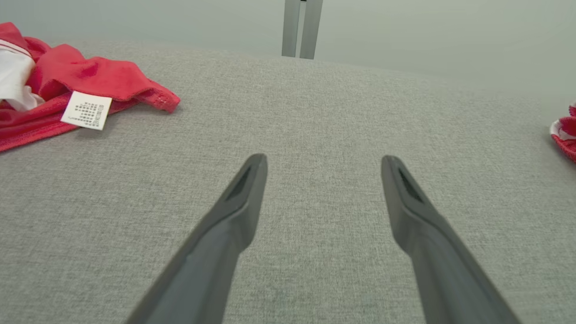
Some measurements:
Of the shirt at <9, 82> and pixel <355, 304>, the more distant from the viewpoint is the shirt at <9, 82>.
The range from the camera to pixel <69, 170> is 208 millimeters.
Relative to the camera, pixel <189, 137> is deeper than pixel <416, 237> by 165 millimeters.
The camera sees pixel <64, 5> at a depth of 619 millimeters.
